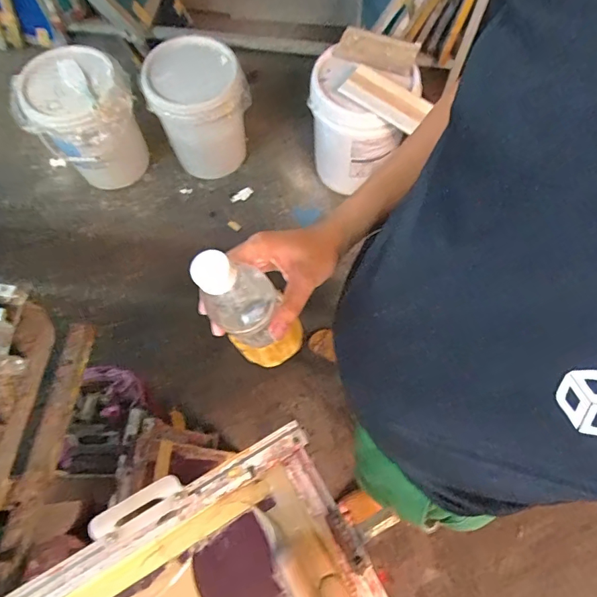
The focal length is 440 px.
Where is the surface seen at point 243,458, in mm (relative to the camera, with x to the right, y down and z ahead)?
(-79, 229, 633)

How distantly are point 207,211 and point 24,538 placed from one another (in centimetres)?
119.3

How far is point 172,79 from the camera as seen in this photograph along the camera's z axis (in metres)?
1.279

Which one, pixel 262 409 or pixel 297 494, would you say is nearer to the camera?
pixel 297 494

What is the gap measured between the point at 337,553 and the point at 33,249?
136.6cm

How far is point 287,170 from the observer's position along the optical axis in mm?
1663

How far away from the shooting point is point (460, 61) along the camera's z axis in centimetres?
139.6

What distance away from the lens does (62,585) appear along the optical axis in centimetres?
55.7

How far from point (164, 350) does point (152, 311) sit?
0.446 ft

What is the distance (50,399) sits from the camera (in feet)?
2.144

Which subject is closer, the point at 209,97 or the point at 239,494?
the point at 239,494

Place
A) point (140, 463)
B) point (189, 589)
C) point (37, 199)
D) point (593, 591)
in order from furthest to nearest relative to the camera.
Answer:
point (37, 199) > point (593, 591) > point (140, 463) > point (189, 589)

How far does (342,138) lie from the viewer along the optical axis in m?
1.294

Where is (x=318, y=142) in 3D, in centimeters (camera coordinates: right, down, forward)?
(6.6, -51.2, 144.4)

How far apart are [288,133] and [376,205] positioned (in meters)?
1.352

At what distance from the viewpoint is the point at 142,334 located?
1.426 metres

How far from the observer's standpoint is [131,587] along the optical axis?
1.915ft

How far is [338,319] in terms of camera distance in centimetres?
44.4

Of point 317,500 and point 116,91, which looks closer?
point 317,500

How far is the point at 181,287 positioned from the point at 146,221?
0.283 m

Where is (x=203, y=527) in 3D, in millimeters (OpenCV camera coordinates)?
(-133, 321, 618)

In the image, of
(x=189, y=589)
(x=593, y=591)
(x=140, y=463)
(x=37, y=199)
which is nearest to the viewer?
(x=189, y=589)

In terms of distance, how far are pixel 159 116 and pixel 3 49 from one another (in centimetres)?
81.8
